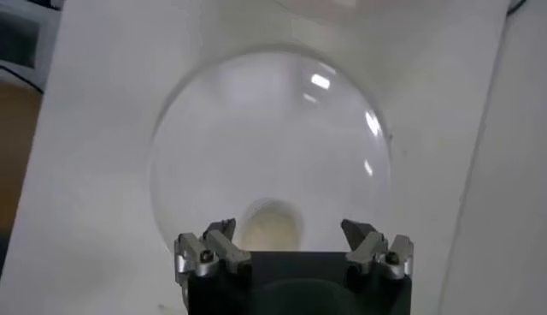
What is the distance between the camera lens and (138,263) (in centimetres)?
35.4

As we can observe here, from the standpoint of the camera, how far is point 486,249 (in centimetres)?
45.1

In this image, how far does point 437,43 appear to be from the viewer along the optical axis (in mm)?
412

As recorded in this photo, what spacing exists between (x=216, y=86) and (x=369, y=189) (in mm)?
253

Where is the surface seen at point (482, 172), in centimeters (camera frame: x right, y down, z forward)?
(32.2, 1.8, 44.0)

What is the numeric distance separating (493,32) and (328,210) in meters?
0.372

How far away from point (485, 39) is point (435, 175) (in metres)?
0.221

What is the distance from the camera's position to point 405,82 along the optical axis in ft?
1.335

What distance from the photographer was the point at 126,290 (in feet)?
1.160

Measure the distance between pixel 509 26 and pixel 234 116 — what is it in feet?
1.462

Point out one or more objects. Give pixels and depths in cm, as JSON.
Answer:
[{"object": "baozi", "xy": [273, 227], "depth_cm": 38.1}]

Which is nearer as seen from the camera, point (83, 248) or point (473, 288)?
point (83, 248)

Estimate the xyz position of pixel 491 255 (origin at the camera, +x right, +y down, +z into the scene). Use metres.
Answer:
(0.346, 0.153, 0.453)

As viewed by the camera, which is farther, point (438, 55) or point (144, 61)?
point (438, 55)

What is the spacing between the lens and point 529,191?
1.490 ft

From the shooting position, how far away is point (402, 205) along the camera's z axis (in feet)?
1.379

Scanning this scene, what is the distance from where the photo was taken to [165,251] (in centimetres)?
35.9
